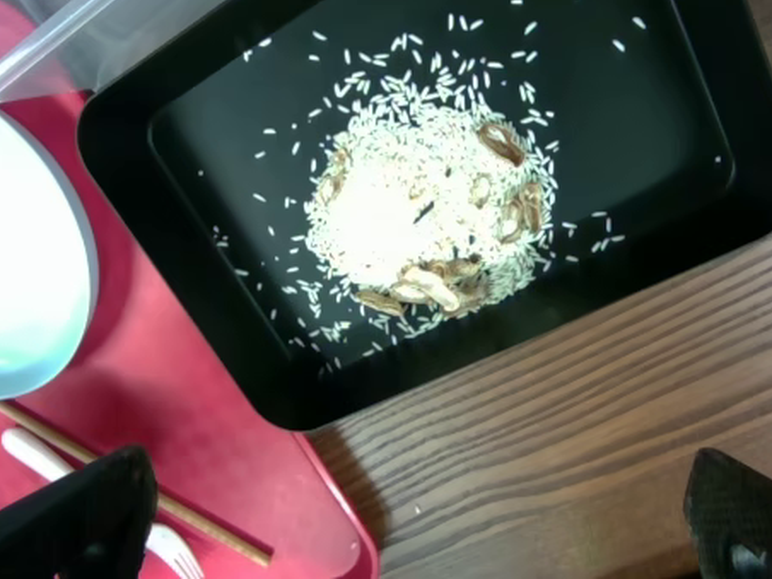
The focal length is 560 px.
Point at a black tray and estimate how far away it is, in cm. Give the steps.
Pixel: (677, 157)
Endpoints: (151, 257), (747, 9)
Span in pixels = sqrt((747 - 151)^2 + (257 - 9)^2) = 646 px
Physical span ≈ 27.0 cm
Distance from the camera = focal length * physical span / span in pixels = 560 * 27.0 / 646 = 23.4 cm
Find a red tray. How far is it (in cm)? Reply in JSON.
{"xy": [146, 391], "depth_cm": 33.4}
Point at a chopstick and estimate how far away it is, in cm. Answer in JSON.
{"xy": [192, 518], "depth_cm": 35.9}
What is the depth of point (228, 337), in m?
0.284
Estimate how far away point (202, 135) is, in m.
0.277
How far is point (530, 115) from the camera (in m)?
0.255
